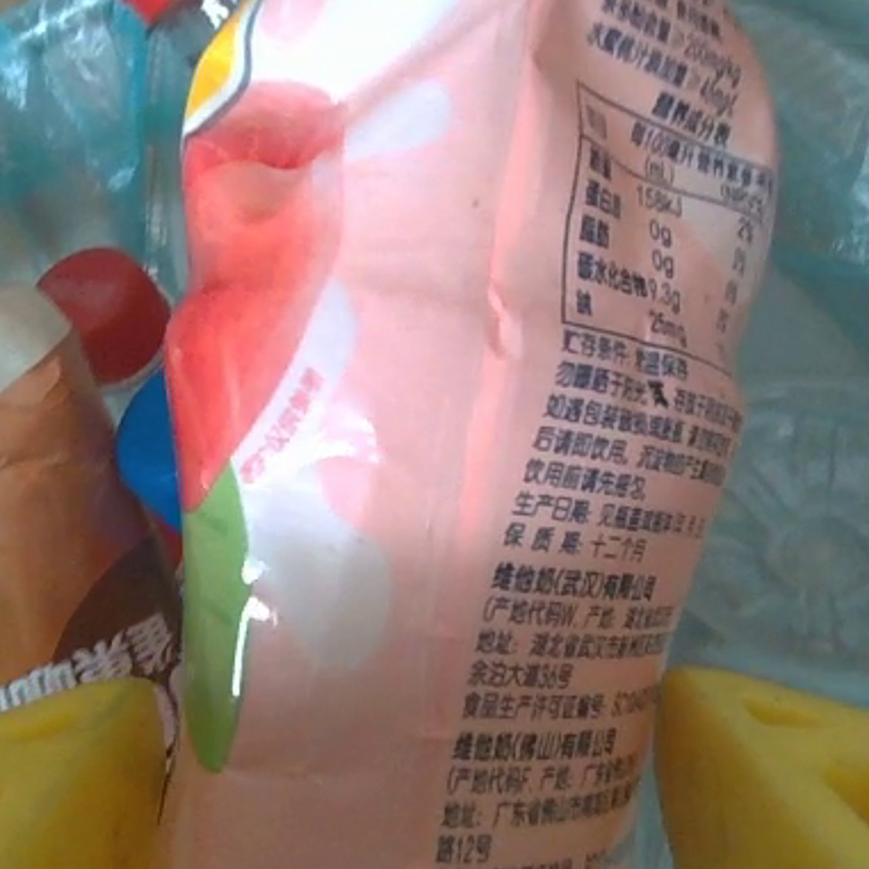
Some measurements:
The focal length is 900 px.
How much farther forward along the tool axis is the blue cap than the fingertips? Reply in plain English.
Measured along the approach axis, the fingertips are short of the blue cap by 4.1 cm.
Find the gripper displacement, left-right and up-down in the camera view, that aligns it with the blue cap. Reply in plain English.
To aim the arm at the blue cap, jog it 3.6 cm to the left and 1.1 cm up.
